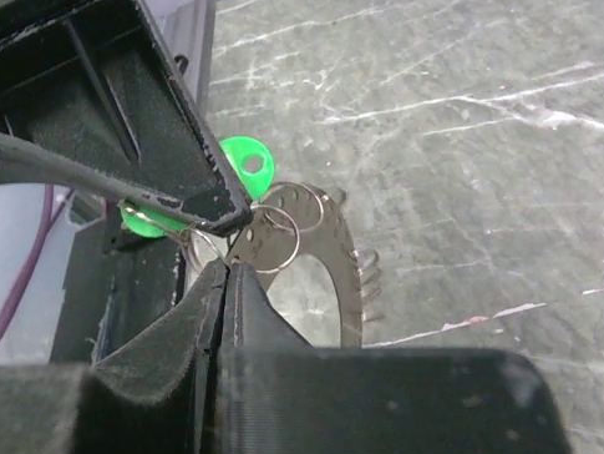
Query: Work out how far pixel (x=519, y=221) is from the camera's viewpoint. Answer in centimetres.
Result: 30.5 centimetres
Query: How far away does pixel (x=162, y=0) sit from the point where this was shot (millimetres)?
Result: 684 millimetres
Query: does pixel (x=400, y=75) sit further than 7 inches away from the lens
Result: yes
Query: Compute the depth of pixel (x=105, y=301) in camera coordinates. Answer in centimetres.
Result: 42.0 centimetres
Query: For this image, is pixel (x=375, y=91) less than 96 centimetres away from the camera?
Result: yes
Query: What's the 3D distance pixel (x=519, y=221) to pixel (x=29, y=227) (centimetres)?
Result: 47.8 centimetres
